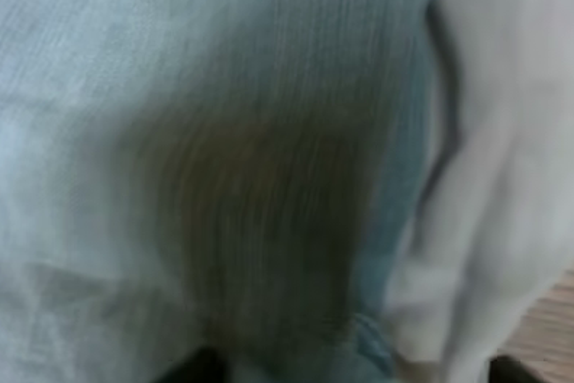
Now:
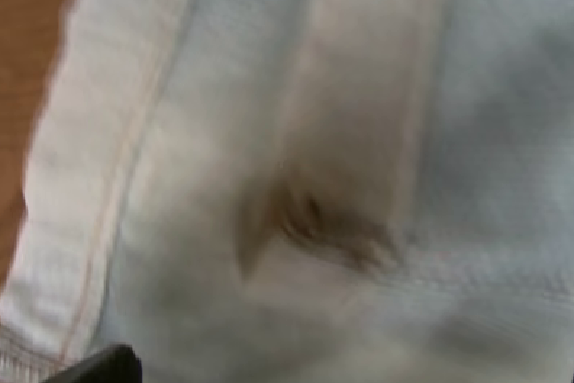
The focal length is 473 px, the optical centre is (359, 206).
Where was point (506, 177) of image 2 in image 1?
out of view
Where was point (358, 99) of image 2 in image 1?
out of view
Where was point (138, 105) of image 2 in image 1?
out of view
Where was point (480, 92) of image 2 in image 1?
out of view
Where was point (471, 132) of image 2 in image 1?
out of view
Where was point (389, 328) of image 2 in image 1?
out of view
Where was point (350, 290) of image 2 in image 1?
out of view
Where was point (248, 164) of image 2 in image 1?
out of view
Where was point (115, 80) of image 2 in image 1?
out of view
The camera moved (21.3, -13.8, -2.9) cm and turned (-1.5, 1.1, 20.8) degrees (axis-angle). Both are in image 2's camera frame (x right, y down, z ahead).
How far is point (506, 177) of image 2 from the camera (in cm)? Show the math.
Match in image 1: out of view, so can't triangulate
Estimated depth ~ 16.0 cm
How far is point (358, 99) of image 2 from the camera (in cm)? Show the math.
Match in image 1: out of view, so can't triangulate
Estimated depth ~ 15.9 cm
